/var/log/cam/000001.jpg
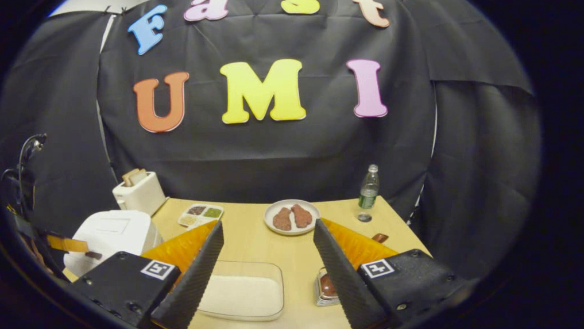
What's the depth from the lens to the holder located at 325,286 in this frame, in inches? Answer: 11.5
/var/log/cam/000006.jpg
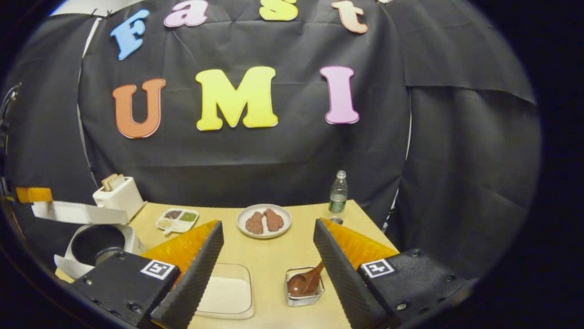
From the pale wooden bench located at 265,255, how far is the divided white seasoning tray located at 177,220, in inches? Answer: 14.8
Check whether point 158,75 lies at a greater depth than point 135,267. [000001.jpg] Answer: yes
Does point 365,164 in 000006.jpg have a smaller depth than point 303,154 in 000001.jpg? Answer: no
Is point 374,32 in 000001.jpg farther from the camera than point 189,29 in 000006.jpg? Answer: yes
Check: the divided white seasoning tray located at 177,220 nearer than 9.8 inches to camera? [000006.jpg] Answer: no
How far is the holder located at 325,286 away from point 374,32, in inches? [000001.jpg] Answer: 46.9
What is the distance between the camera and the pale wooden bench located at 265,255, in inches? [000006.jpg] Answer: 19.4
